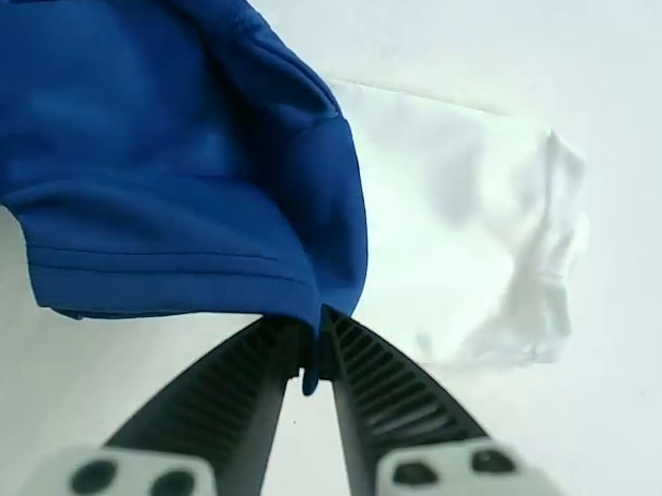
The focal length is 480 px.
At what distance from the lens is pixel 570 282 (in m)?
0.29

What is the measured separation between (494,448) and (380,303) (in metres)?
0.15

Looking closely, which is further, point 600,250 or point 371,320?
point 600,250

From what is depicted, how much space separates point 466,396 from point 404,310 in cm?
7.6

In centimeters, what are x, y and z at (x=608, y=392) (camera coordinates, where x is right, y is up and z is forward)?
(17.2, -8.9, 29.7)

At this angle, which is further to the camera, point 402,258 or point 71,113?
point 402,258

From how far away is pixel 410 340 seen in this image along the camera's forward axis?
0.771 ft

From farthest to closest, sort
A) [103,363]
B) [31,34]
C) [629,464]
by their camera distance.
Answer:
[629,464] > [103,363] > [31,34]

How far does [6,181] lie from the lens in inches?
6.94

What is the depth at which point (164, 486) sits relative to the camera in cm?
7.1

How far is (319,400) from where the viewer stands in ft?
0.80

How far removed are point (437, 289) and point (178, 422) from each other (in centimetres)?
17.3

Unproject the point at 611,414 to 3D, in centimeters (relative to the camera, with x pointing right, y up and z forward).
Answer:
(17.3, -10.3, 29.6)

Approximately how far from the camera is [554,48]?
0.30m

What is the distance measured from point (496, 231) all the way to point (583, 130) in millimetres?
107

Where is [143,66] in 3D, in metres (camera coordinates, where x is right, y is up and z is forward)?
(-0.073, 0.071, 0.190)

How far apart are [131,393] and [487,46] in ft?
0.87

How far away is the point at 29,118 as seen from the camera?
0.18m

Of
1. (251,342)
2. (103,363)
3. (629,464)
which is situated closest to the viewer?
(251,342)

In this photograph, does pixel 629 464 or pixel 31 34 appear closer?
pixel 31 34

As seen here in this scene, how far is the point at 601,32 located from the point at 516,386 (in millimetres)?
231

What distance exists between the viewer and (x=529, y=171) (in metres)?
0.26

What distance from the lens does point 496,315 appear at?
0.25m
